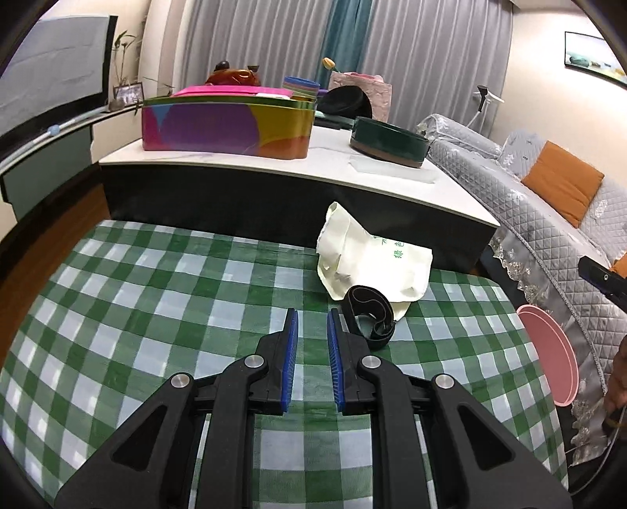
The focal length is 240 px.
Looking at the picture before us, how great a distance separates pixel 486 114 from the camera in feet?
5.096

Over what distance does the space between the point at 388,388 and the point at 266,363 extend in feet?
0.135

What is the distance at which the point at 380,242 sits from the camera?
28.1 centimetres

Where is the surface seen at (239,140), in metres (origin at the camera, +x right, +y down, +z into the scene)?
(-0.089, -0.137, 0.256)

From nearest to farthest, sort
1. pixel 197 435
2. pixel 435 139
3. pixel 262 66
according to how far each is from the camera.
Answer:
pixel 197 435 → pixel 435 139 → pixel 262 66

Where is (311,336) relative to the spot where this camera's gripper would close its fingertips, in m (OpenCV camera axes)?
(-0.002, 0.040, 0.084)

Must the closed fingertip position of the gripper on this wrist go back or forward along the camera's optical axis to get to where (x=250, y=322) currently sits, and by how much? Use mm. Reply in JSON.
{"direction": "forward", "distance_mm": 83}

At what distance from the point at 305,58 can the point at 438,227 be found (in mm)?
1959

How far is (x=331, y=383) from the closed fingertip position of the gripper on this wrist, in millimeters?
89

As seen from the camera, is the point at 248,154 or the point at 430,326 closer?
the point at 430,326

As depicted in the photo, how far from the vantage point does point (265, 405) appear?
0.206ft

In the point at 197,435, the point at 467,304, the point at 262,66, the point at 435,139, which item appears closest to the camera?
the point at 197,435

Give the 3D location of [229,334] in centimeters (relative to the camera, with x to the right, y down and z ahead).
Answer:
(-7.5, 7.1, 19.8)

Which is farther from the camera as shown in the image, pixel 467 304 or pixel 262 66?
pixel 262 66

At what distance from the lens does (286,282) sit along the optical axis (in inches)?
10.33

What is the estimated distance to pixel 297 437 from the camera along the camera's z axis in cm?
14.0

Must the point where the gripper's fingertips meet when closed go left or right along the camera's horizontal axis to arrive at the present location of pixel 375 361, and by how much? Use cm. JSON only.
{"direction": "right", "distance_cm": 2.1}

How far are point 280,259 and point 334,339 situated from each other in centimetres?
20.1

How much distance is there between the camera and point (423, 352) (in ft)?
0.708

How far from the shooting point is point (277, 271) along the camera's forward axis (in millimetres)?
273

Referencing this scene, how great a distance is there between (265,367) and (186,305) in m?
0.173

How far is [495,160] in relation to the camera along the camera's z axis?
139.1 cm

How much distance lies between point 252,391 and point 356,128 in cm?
41.5

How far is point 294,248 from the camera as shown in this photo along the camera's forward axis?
0.996 ft

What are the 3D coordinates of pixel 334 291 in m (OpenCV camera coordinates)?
(0.021, 0.036, 0.242)

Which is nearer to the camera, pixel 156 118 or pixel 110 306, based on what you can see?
pixel 110 306

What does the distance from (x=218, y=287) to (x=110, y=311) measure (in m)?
0.126
